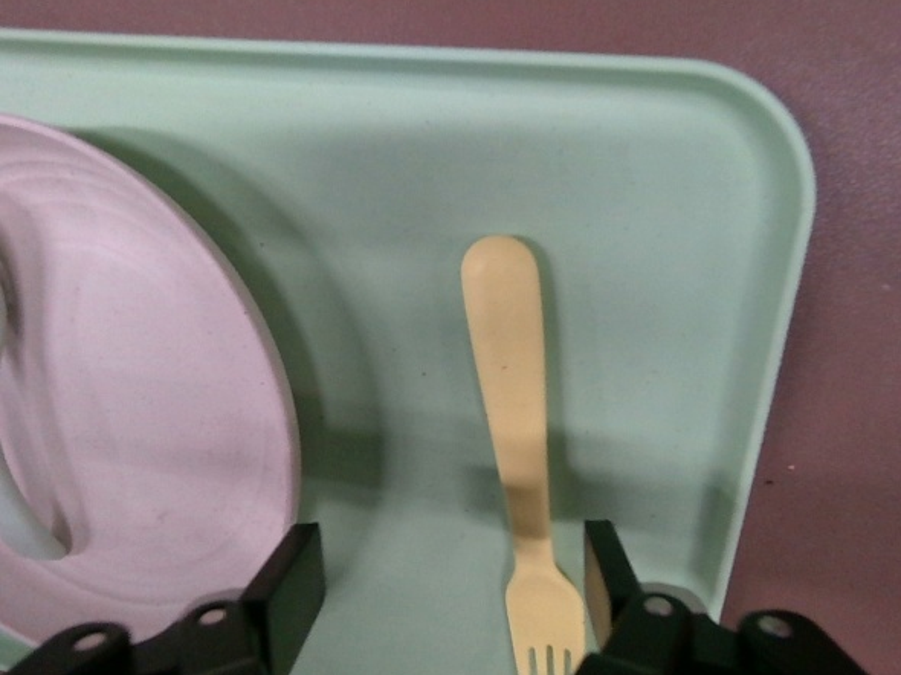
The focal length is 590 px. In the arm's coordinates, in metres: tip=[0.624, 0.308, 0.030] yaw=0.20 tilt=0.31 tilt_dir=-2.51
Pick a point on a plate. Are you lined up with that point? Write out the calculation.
Plate: at (147, 416)
Spot straight below the gripper: (482, 494)
Gap right in the picture ≈ -0.128 m
Gap up in the picture ≈ 0.016 m
Picture right, in the arm's axes = (cos(yaw), sin(yaw)) = (cos(0.20), sin(0.20)) = (0.980, 0.199)
Picture up, in the arm's axes = (-sin(yaw), cos(yaw)) = (-0.199, 0.980)
Move = gap right × picture right + gap up × picture up = -0.128 × (0.980, 0.199) + 0.016 × (-0.199, 0.980) = (-0.129, -0.010) m
Goal = tip + move = (0.624, 0.308) + (-0.129, -0.010) = (0.495, 0.298) m
Distance to move = √((-0.129)² + (-0.010)²) = 0.129 m
Lined up (within 0.02 m)? 0.129 ≥ 0.02, so no
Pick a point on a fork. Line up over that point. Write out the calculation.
Fork: at (500, 275)
Spot straight below the gripper: (482, 494)
Gap right in the picture ≈ 0.008 m
Gap up in the picture ≈ 0.072 m
Picture right, in the arm's axes = (cos(yaw), sin(yaw)) = (cos(0.20), sin(0.20)) = (0.980, 0.199)
Picture up, in the arm's axes = (-sin(yaw), cos(yaw)) = (-0.199, 0.980)
Move = gap right × picture right + gap up × picture up = 0.008 × (0.980, 0.199) + 0.072 × (-0.199, 0.980) = (-0.006, 0.072) m
Goal = tip + move = (0.624, 0.308) + (-0.006, 0.072) = (0.618, 0.380) m
Distance to move = √((-0.006)² + 0.072²) = 0.072 m
Lined up to begin with (within 0.02 m)? 0.072 ≥ 0.02, so no
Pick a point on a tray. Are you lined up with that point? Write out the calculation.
Tray: at (344, 171)
Spot straight below the gripper: (482, 494)
Gap right in the picture ≈ -0.042 m
Gap up in the picture ≈ 0.101 m
Picture right, in the arm's axes = (cos(yaw), sin(yaw)) = (cos(0.20), sin(0.20)) = (0.980, 0.199)
Picture up, in the arm's axes = (-sin(yaw), cos(yaw)) = (-0.199, 0.980)
Move = gap right × picture right + gap up × picture up = -0.042 × (0.980, 0.199) + 0.101 × (-0.199, 0.980) = (-0.061, 0.091) m
Goal = tip + move = (0.624, 0.308) + (-0.061, 0.091) = (0.563, 0.399) m
Distance to move = √((-0.061)² + 0.091²) = 0.110 m
Lined up (within 0.02 m)? 0.110 ≥ 0.02, so no
